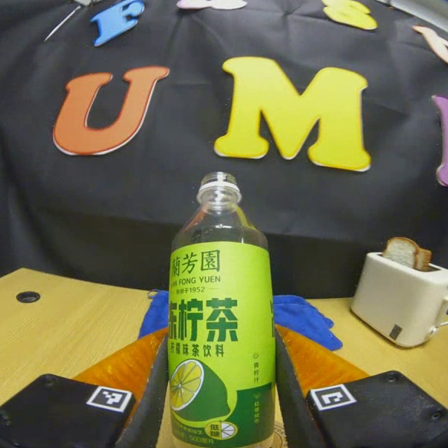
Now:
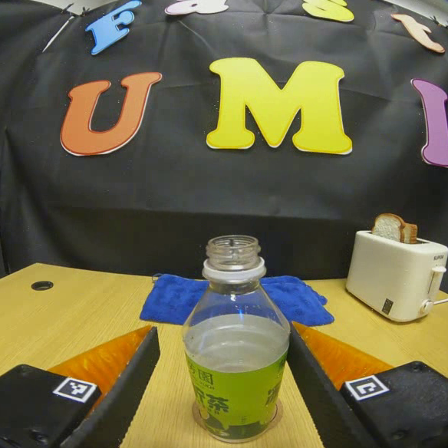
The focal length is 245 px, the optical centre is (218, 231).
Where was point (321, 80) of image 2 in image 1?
[343, 89]
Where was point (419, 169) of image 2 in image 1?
[432, 190]
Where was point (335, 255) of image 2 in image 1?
[342, 276]
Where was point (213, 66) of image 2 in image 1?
[227, 64]
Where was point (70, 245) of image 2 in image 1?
[58, 250]
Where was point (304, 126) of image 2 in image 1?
[322, 137]
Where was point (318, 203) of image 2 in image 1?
[330, 222]
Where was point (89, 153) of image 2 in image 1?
[83, 152]
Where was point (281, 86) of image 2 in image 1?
[300, 92]
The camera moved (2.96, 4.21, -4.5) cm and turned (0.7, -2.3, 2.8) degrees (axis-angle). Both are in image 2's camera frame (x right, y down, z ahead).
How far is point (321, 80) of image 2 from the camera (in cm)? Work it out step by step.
Match in image 1: (343, 89)
Lens distortion: too large to triangulate
Estimated depth ≈ 45.3 cm
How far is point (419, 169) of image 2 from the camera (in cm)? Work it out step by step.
Match in image 1: (432, 190)
Lens distortion: too large to triangulate
Estimated depth ≈ 48.7 cm
